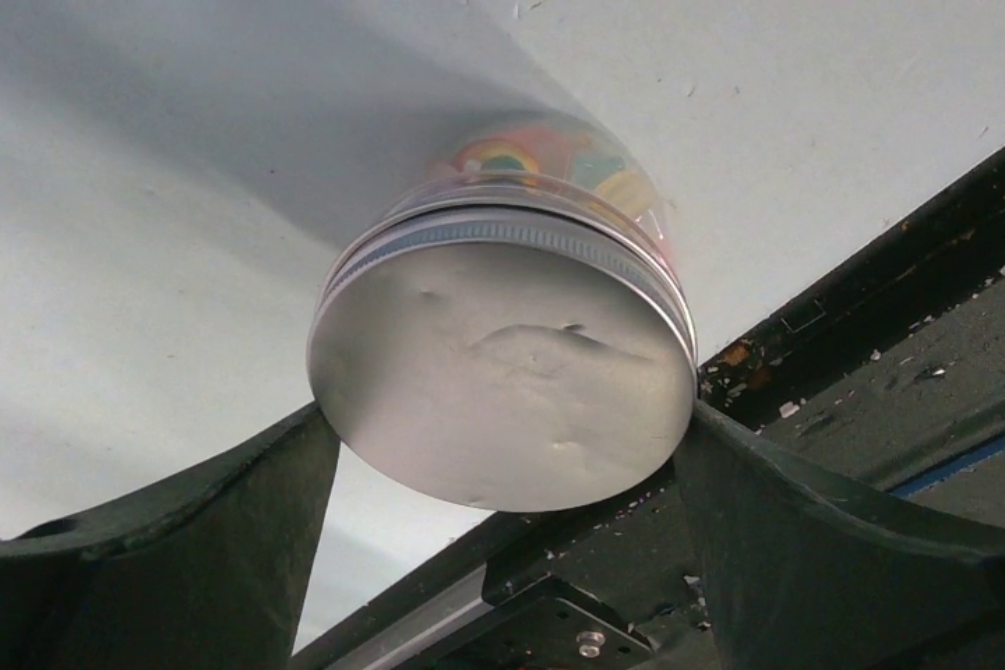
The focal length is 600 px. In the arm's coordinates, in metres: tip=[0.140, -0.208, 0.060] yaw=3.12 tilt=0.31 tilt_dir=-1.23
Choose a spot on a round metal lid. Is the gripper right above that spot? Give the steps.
Round metal lid: at (504, 363)
Where the gripper would land: (505, 407)
Error right in the picture ≈ 0.002 m
Error up in the picture ≈ 0.026 m
Picture right, in the arm's axes = (cos(yaw), sin(yaw)) = (cos(3.12), sin(3.12)) = (-1.000, 0.022)
Picture up, in the arm's axes = (-sin(yaw), cos(yaw)) = (-0.022, -1.000)
Move = error right * picture right + error up * picture up = 0.002 * (-1.000, 0.022) + 0.026 * (-0.022, -1.000) = (-0.003, -0.026) m
New position = tip + move = (0.140, -0.208) + (-0.003, -0.026) = (0.137, -0.234) m
Distance to move = sqrt((-0.003)^2 + (-0.026)^2) = 0.026 m
Lined up (within 0.02 m)? 0.026 >= 0.02, so no
